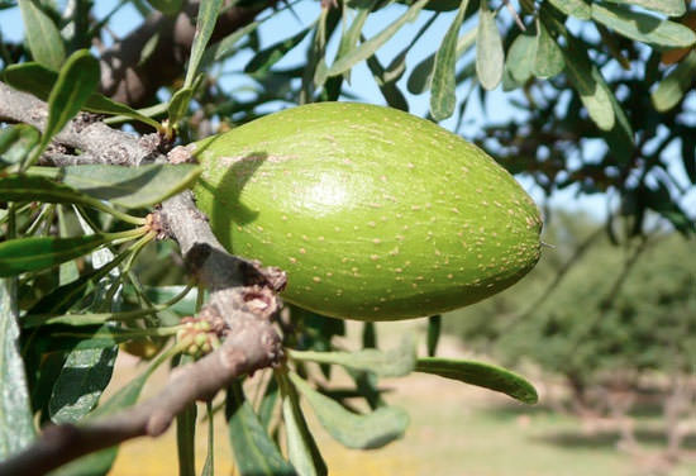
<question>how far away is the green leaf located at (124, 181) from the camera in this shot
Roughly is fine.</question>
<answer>10 centimeters.</answer>
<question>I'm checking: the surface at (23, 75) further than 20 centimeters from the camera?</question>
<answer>No.</answer>
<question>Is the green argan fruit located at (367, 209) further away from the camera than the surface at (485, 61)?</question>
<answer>No.</answer>
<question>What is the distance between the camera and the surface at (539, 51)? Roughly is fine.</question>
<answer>15 centimeters.</answer>
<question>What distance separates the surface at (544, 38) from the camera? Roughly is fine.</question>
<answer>15 centimeters.</answer>
